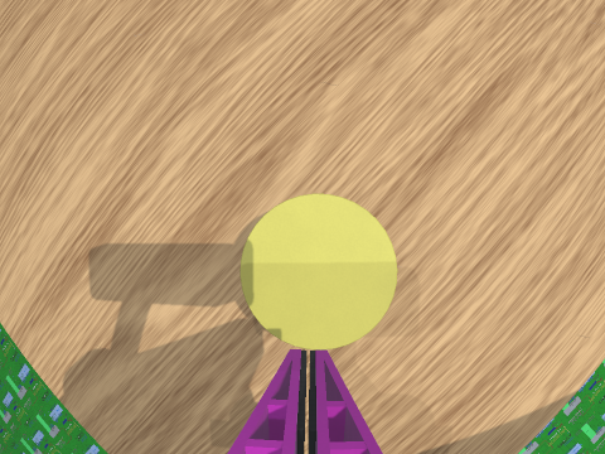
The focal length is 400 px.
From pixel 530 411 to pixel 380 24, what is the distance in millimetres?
216

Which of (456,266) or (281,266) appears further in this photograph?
(456,266)

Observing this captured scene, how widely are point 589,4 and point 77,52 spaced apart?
1.013 feet

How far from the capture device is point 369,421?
0.18 meters

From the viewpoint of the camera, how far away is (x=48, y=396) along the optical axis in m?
1.06

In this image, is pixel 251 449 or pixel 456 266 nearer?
pixel 251 449

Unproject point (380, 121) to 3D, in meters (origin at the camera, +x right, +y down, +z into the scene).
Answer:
(0.037, -0.050, 0.185)

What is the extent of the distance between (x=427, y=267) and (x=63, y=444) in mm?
1423

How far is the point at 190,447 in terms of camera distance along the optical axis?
0.20m

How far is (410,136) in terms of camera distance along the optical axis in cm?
18.3

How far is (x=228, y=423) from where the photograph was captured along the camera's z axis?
0.19 m

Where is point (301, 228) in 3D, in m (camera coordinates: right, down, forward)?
(0.000, 0.001, 0.155)

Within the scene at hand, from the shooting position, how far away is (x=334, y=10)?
0.614ft

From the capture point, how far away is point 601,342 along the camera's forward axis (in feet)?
0.56

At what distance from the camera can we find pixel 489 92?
17.9cm

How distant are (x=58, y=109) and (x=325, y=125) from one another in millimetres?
160
